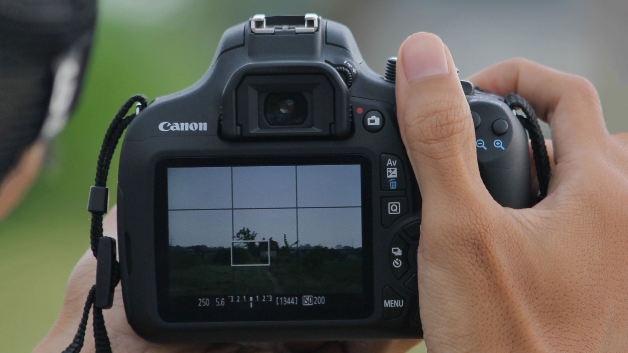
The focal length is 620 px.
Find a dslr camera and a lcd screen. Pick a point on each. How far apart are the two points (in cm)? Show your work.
Dslr camera: at (284, 193), depth ≈ 19.5 cm
Lcd screen: at (265, 235), depth ≈ 19.4 cm
Gap across the image ≈ 1.4 cm
Depth gap = 19.5 - 19.4 = 0.1 cm
Distance = sqrt(gap across the image^2 + depth gap^2) = sqrt(1.4^2 + 0.1^2) = 1.4 cm
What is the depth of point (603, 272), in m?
0.188
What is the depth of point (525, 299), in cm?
18.2
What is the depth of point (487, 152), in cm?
19.4
